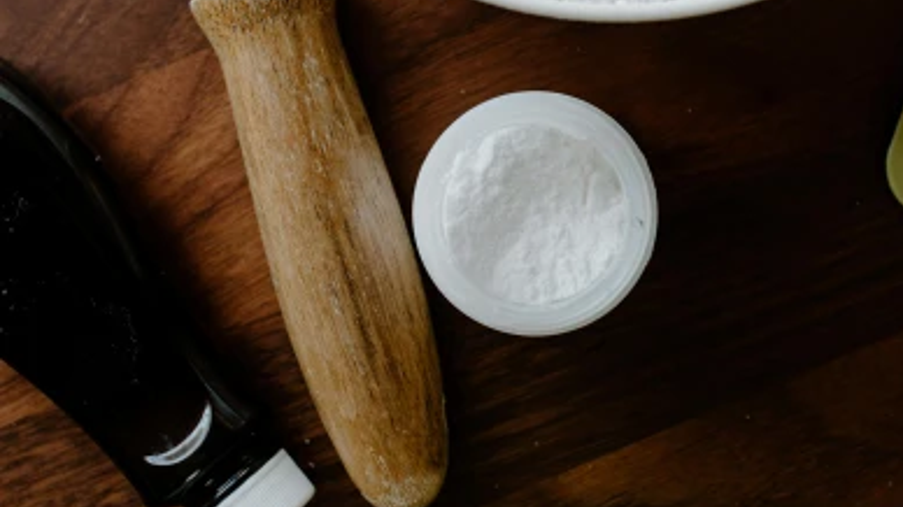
how wide would u say the small glass jar is Close to 4.9 centimetres.
If I'm looking through this camera, how far away is the whisk wooden handle? About 40.6 centimetres.
